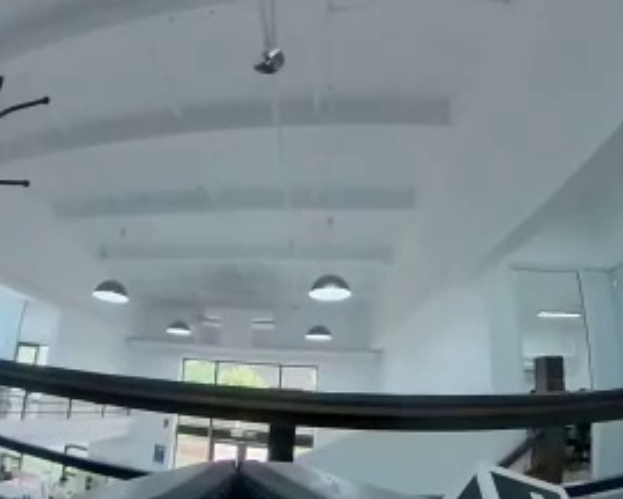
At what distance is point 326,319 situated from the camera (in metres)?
7.391

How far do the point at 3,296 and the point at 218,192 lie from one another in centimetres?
480.5

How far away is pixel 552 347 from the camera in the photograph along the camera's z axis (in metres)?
4.049

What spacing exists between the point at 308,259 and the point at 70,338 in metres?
4.692

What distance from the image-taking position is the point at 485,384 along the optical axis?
3.618 meters

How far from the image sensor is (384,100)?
12.406ft

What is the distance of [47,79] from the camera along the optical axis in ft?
9.767

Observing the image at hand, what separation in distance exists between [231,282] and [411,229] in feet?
11.584

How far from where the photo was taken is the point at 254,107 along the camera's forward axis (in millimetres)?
3824

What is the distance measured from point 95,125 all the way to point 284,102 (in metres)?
2.348

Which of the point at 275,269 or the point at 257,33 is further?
the point at 275,269

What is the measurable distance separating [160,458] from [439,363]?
5.716 metres

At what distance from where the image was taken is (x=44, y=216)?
5.009 metres

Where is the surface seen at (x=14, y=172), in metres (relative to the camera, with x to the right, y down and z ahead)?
(-4.372, -1.336, 4.093)

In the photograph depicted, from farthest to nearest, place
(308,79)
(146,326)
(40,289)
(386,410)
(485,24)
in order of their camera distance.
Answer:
(146,326)
(40,289)
(308,79)
(485,24)
(386,410)

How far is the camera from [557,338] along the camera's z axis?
4.076 meters

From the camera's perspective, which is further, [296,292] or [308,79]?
[296,292]

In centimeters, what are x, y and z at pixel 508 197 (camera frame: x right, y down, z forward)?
(178.5, -49.0, 310.1)

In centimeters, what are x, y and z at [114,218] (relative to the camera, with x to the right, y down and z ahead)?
(-322.7, -59.2, 519.7)

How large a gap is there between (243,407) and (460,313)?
174.57 inches

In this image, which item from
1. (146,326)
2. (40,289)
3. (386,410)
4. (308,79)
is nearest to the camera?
(386,410)

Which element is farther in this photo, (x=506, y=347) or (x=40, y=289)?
(x=40, y=289)

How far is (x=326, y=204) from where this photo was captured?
5.488m
